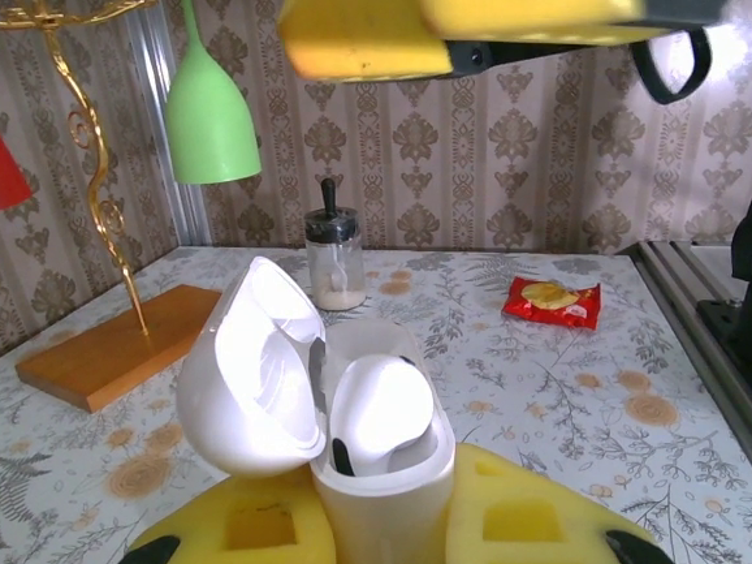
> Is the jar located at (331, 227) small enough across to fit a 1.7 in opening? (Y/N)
N
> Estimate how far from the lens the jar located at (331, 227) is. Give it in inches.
22 in
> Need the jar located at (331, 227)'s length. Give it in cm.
15 cm
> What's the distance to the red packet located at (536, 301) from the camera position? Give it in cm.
55 cm
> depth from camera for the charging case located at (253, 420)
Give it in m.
0.06 m
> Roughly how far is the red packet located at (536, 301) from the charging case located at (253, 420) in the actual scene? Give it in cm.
52 cm
